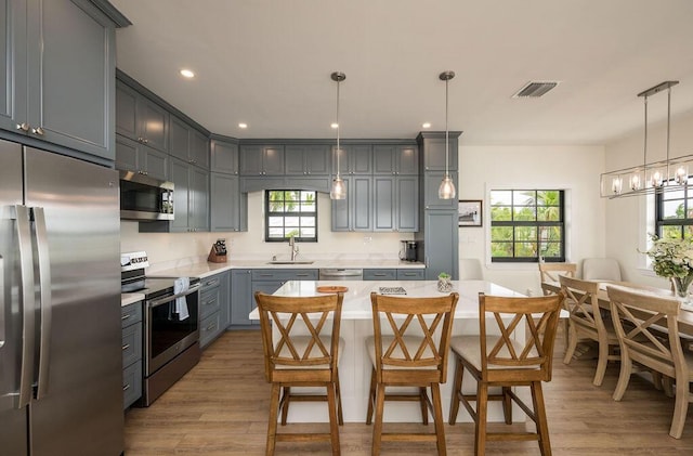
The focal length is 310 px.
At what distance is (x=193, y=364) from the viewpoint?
3.10 meters

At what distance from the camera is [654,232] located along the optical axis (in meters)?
4.23

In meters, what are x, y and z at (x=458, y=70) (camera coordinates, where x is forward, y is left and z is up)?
(2.61, -0.95, 1.33)

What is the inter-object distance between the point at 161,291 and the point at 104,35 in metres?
1.84

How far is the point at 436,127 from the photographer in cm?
404

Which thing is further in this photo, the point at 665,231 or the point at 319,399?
the point at 665,231

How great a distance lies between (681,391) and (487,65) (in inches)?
106

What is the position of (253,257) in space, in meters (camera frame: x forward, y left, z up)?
(4.98, 1.49, -0.47)

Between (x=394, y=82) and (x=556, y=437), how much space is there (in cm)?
299

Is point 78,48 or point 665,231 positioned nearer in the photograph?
point 78,48

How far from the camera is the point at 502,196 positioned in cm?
511

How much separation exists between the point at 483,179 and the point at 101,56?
4.84 m

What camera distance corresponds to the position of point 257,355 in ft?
11.2

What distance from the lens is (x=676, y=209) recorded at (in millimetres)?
4008

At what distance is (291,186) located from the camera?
15.0 ft

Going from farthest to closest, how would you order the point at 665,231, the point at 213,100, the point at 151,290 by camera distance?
the point at 665,231 > the point at 213,100 > the point at 151,290

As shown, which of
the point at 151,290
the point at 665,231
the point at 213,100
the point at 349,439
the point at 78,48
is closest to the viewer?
the point at 78,48

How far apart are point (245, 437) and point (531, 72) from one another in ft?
11.8

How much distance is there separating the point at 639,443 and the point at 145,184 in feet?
13.8

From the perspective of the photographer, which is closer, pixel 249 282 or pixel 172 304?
pixel 172 304

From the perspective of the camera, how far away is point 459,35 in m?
2.13

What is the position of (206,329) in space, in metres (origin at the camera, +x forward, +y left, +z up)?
(3.62, 1.64, -1.19)

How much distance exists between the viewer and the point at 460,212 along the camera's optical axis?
4996 millimetres
